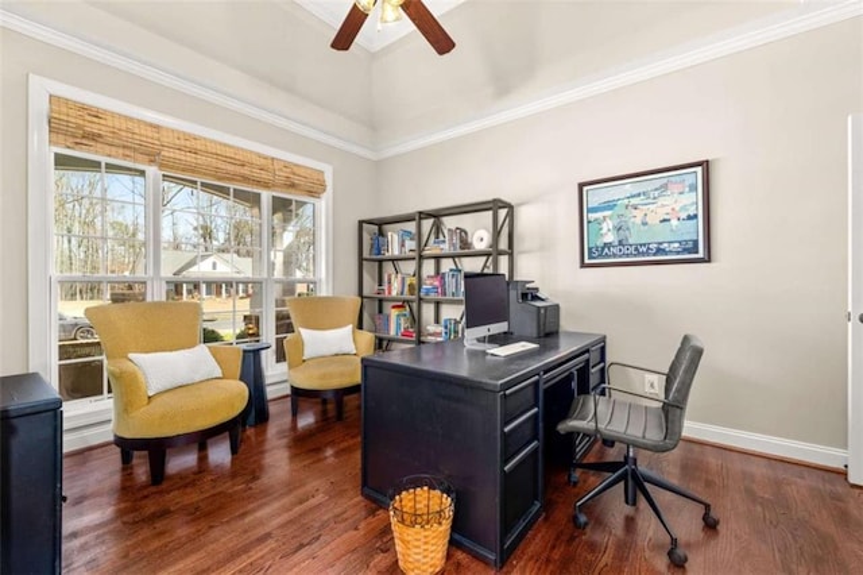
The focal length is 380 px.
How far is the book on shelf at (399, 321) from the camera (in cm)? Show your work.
Edge pixels: (400, 303), (400, 336)
Physical size ≈ 36.6 cm
Size in the image = 336 - 303 = 33 px
Distance = focal length · physical size / size in the image = 380 · 36.6 / 33 = 421.5 cm
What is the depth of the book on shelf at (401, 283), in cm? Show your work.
Edge pixels: (382, 286), (416, 286)
Physical size ≈ 36.4 cm
Size in the image = 416 - 382 = 34 px
Distance = focal length · physical size / size in the image = 380 · 36.4 / 34 = 406.8 cm
